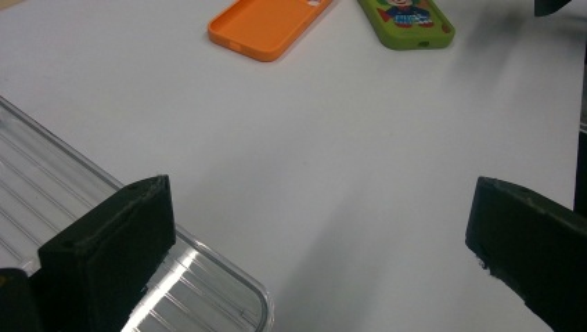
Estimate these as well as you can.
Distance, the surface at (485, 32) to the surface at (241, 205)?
Close to 32.8 centimeters.
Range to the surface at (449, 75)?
That's 28.2 centimeters.
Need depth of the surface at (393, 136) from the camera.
Roughly 23.5 centimeters.
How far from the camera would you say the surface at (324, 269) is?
Somewhere near 17.6 centimeters.
